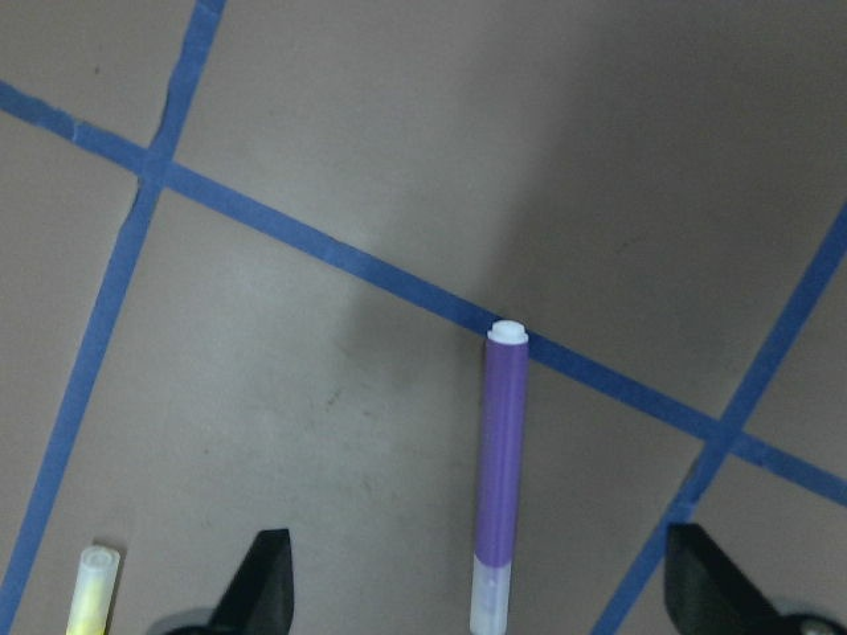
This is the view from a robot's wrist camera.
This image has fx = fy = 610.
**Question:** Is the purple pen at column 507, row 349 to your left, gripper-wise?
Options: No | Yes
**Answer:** No

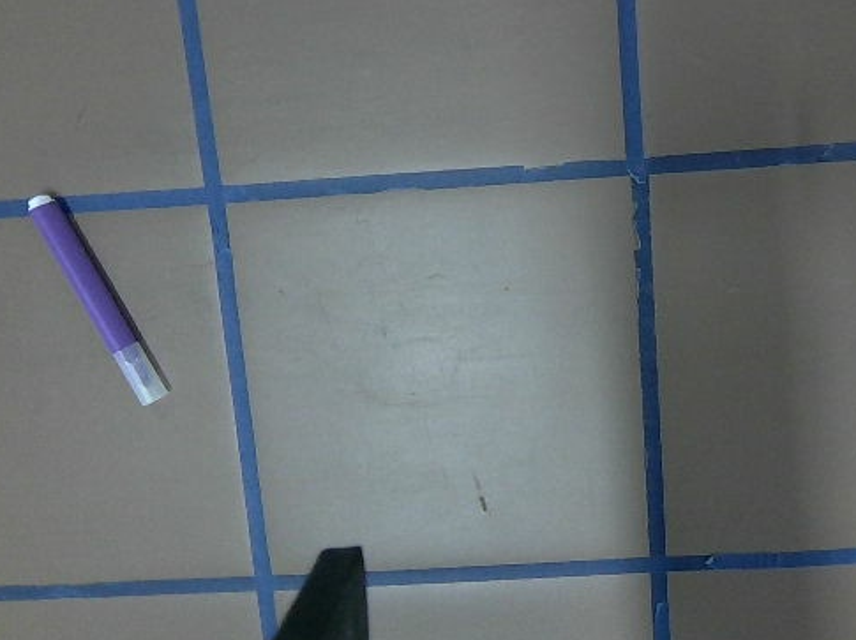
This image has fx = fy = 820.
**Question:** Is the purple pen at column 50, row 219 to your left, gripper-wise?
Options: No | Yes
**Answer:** Yes

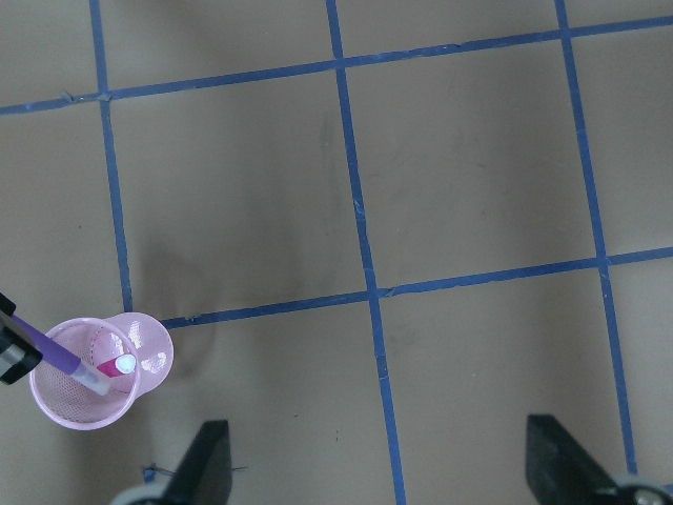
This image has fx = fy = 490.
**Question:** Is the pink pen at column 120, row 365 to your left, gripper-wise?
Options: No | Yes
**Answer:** Yes

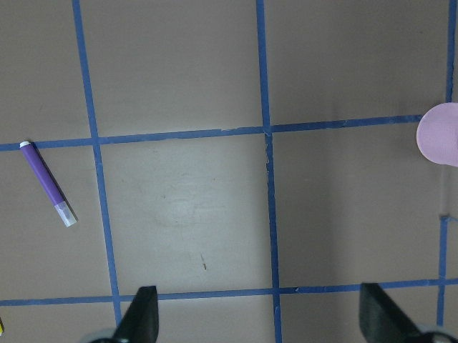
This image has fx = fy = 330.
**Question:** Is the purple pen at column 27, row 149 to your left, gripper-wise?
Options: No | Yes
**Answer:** Yes

